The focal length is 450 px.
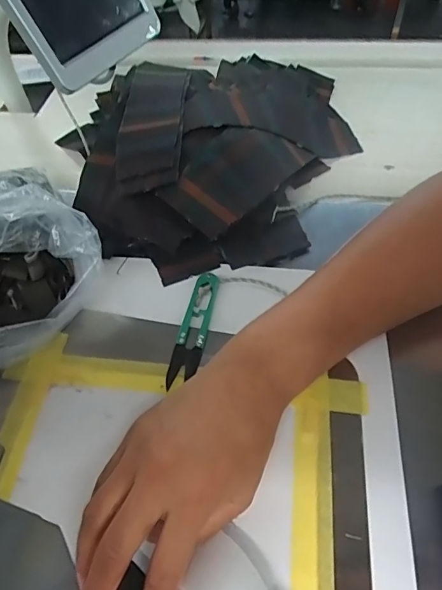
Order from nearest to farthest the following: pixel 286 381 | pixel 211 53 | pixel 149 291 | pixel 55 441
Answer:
1. pixel 286 381
2. pixel 55 441
3. pixel 149 291
4. pixel 211 53

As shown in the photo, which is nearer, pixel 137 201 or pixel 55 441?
pixel 55 441

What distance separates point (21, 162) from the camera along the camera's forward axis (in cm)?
56.1

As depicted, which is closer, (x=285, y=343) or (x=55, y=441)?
(x=285, y=343)

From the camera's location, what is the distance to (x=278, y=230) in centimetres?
40.0

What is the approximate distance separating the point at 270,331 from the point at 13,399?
0.657 feet

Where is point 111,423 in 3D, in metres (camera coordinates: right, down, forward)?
(-0.079, 0.092, 0.322)

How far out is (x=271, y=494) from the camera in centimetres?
28.9

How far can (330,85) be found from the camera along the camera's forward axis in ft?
1.899

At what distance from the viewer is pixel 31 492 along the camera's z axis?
0.297 meters

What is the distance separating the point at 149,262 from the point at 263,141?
0.157m

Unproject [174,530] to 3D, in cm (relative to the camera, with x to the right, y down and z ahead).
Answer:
(-2.4, 12.4, 23.7)

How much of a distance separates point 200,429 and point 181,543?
0.060 meters

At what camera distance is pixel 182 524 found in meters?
0.239

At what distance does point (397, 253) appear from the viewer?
30.8 cm

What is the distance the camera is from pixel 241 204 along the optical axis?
0.378 metres

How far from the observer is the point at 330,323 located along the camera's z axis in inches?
11.23

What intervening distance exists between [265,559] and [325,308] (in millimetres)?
154

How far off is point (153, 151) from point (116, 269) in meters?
0.112

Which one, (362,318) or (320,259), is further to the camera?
(320,259)

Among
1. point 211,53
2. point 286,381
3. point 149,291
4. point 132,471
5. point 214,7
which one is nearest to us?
point 132,471

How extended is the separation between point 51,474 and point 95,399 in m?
0.057

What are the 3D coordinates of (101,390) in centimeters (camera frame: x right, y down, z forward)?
(-8.9, 7.1, 33.4)
